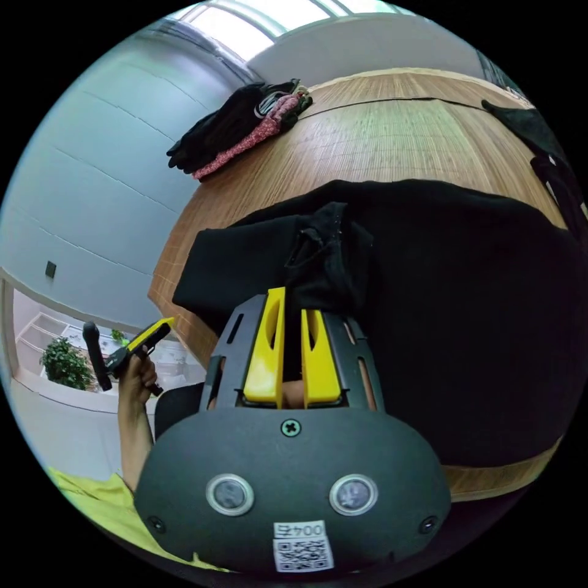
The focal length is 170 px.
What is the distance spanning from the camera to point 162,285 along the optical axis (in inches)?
20.42

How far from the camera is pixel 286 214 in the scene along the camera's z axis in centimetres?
20.0

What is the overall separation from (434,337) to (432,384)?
0.110 ft

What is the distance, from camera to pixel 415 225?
11.3 cm

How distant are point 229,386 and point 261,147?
2.161 feet

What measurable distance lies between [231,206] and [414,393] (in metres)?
0.481

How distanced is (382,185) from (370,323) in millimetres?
129

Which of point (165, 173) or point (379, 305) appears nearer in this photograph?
point (379, 305)

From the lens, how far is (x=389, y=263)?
0.123 metres

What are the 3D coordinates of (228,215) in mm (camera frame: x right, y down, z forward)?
(-164, -202, 369)

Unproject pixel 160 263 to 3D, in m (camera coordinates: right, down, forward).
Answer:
(-0.599, -0.153, 0.607)

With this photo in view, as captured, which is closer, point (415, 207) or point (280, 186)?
point (415, 207)

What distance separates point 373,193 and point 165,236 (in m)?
1.415

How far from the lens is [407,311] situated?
0.109 metres

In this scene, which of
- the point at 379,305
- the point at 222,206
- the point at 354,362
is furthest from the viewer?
the point at 222,206

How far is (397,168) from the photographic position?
6.47 inches

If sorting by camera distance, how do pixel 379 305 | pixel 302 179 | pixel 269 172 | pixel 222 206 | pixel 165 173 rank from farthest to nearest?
1. pixel 165 173
2. pixel 222 206
3. pixel 269 172
4. pixel 302 179
5. pixel 379 305

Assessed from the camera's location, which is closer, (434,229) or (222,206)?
(434,229)

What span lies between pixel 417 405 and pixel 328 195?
8.10 inches

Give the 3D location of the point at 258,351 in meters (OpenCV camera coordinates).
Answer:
(-0.017, 0.024, 0.076)

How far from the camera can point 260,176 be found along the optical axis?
350mm

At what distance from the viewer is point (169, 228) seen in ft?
3.345

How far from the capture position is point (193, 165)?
53.2cm
